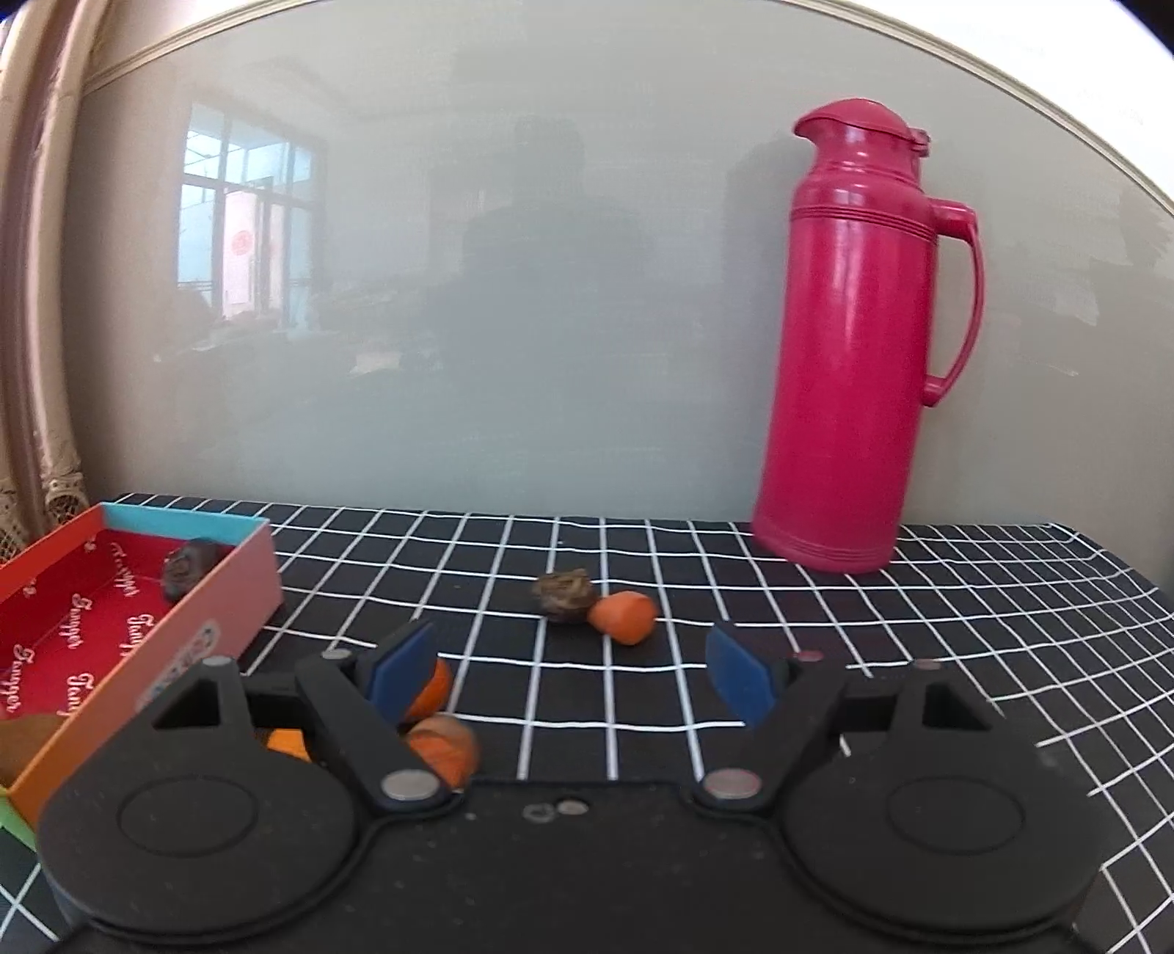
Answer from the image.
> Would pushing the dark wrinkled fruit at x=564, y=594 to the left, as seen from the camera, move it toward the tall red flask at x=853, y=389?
No.
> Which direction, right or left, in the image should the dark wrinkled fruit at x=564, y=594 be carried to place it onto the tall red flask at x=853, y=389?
Right.
